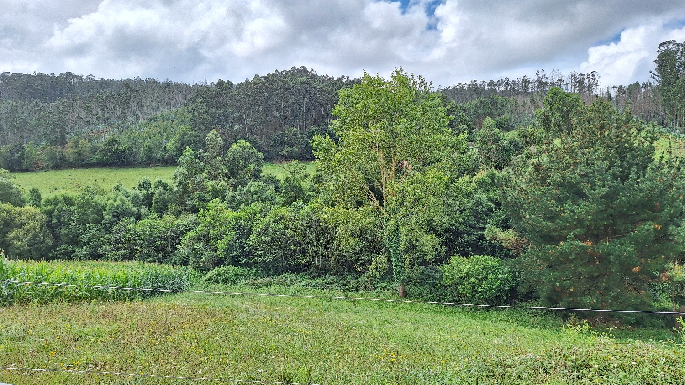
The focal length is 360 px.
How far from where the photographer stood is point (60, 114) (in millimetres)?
78938

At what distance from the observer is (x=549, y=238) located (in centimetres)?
1472

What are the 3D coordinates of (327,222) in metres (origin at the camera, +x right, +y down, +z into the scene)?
(-0.76, 1.50, 17.92)

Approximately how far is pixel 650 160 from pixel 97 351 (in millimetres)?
17860

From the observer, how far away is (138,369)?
599 cm

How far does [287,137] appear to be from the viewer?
62.9 metres

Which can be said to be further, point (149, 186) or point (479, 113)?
point (479, 113)

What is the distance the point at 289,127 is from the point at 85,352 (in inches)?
2369

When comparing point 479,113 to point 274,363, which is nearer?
point 274,363

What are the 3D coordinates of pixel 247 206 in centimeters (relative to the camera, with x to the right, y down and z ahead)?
(-770, 113, 2939)

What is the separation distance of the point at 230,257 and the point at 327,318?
586 inches

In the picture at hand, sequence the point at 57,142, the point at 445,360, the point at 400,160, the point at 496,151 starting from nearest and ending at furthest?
the point at 445,360, the point at 400,160, the point at 496,151, the point at 57,142

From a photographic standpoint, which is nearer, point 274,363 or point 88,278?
point 274,363

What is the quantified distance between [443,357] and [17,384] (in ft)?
23.0

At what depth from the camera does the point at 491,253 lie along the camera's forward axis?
21.0 metres

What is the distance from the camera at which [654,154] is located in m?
13.8

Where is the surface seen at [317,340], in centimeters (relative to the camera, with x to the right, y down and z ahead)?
(-57, 332, 807)

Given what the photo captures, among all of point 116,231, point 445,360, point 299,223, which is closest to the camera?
point 445,360

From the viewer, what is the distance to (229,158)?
4188 centimetres

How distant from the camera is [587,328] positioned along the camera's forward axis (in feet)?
25.8

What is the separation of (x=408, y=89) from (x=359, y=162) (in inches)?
171

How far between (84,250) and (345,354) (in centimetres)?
3031

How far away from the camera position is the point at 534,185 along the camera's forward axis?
1537 centimetres
